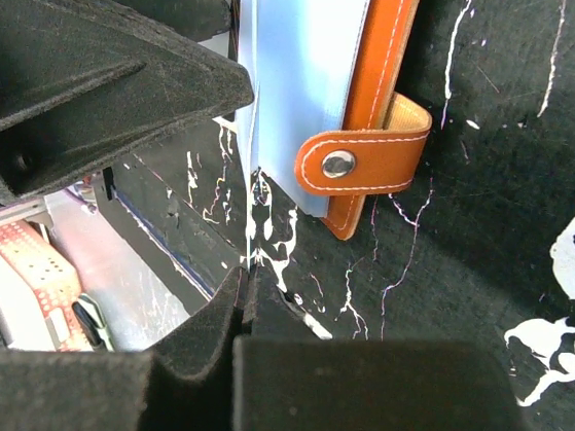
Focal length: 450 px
Q1. Q: distance between the spot at (127, 114) and the spot at (108, 176)? (in centimetres)
A1. 32.2

Q2. Where along the depth axis is the spot at (245, 204), counting from the camera? (in centimetres)
A2. 25.5

Q3. What's the camera's distance to the spot at (558, 299)? (in centimetres)
A3. 13.7

Q4. I want to know how far the spot at (502, 331) is from the camera. (in centimetres)
A4. 15.6

Q5. What's the distance to the spot at (512, 20) from the camera position? (in centimetres)
A5. 11.9

